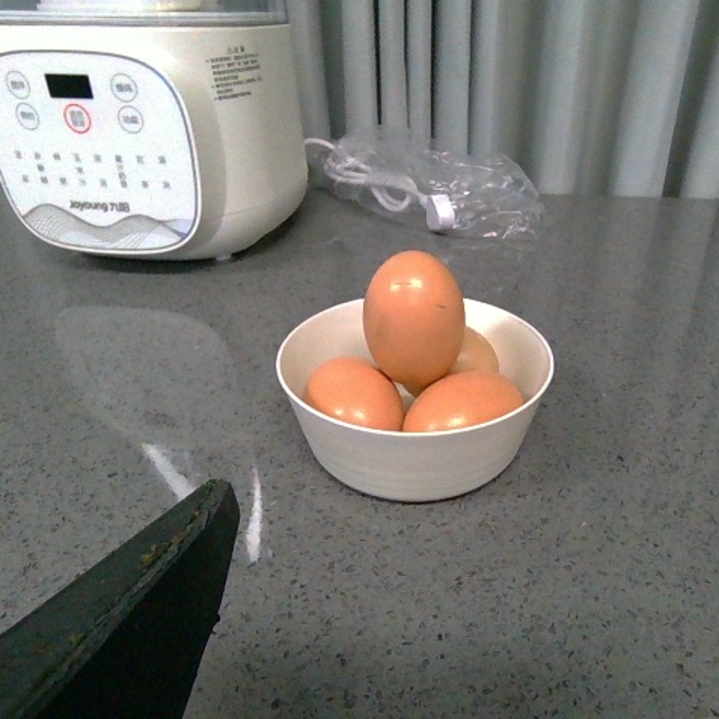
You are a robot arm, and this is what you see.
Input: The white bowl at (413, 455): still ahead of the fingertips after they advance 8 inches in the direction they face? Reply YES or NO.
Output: NO
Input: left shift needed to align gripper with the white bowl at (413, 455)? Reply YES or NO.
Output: YES
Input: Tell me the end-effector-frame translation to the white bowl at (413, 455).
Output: left by 0.4 inches, down by 2.7 inches, forward by 3.9 inches
